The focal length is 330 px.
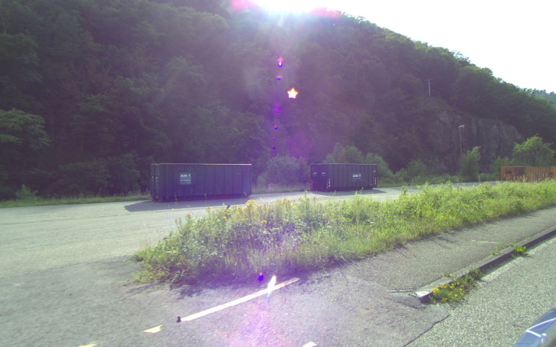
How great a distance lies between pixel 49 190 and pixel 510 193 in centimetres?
6489

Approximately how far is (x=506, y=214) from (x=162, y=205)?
1749 centimetres

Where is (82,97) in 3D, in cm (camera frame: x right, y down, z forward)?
(-3884, -1464, 6475)

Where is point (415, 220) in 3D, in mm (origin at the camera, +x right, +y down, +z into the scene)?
(2952, 980, 7259)

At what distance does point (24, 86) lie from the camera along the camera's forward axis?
6237 cm

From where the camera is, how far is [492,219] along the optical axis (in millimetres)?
9005

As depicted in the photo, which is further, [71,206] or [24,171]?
[24,171]

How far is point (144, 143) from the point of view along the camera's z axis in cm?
7027

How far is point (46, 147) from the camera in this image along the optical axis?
5731cm

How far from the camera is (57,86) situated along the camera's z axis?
6619cm

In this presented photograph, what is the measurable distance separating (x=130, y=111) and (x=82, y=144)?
1129cm

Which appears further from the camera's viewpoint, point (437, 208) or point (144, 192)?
point (144, 192)

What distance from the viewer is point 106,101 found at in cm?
6573

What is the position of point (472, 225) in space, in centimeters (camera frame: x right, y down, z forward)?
(464, 119, 807)

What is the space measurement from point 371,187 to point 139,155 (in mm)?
56375

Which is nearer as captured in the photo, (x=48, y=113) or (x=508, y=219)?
(x=508, y=219)

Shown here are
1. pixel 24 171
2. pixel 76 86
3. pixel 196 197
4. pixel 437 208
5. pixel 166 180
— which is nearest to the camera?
pixel 437 208

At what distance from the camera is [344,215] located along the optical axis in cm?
702

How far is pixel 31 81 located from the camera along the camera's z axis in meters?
58.5

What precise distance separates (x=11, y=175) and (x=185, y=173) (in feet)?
170

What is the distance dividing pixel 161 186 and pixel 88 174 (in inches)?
1677

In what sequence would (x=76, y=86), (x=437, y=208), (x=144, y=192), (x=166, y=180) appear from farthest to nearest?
(x=76, y=86)
(x=144, y=192)
(x=166, y=180)
(x=437, y=208)

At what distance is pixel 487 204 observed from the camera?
1017cm
